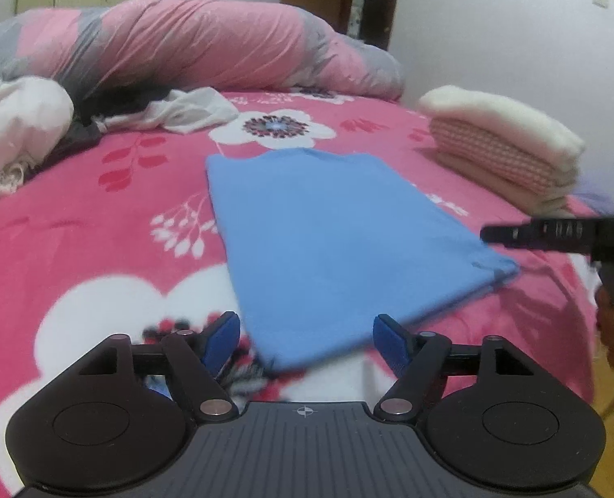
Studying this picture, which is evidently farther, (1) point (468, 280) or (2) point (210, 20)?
(2) point (210, 20)

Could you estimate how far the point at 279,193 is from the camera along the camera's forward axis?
30.5cm

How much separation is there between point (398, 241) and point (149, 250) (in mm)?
212

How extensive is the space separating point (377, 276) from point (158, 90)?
55.5 centimetres

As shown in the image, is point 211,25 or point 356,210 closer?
point 356,210

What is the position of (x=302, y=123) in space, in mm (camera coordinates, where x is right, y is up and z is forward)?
(-8, 256, 590)

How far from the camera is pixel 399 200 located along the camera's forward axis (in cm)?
31.6

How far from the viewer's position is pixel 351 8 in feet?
7.190

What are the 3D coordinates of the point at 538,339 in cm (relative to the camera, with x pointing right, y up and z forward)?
(19.2, -7.5, 19.3)

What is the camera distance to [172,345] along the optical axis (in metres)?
0.090

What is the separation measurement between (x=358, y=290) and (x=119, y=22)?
2.406 feet

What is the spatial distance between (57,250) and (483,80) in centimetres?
182.0

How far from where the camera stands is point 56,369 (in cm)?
12.8

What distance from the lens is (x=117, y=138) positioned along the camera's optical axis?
1.476 ft

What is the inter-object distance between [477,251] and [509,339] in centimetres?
9.1

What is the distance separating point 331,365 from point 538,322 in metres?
0.192

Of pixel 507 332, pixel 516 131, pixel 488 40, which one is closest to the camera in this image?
pixel 507 332

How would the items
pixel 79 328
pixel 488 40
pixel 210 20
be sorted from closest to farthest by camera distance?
pixel 79 328
pixel 210 20
pixel 488 40

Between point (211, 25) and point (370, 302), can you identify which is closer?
point (370, 302)

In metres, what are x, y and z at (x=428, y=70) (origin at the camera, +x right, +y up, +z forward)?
(0.761, 1.122, 1.583)

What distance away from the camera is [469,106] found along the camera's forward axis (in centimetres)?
42.3

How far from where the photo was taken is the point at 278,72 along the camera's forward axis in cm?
75.4

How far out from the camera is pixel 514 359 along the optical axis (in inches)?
2.98
